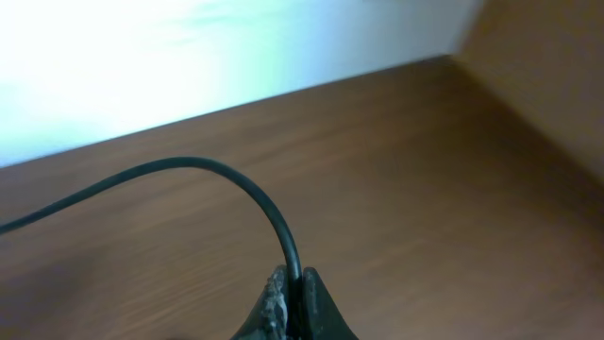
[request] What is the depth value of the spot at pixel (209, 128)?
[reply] 42.4 cm
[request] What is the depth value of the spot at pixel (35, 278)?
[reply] 29.3 cm
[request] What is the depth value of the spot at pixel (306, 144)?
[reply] 42.3 cm
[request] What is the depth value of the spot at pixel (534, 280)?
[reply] 33.2 cm
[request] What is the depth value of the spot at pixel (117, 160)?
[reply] 38.2 cm
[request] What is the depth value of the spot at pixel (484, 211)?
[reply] 37.9 cm
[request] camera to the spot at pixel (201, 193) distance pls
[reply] 36.3 cm
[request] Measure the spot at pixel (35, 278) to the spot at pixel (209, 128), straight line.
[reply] 24.5 cm
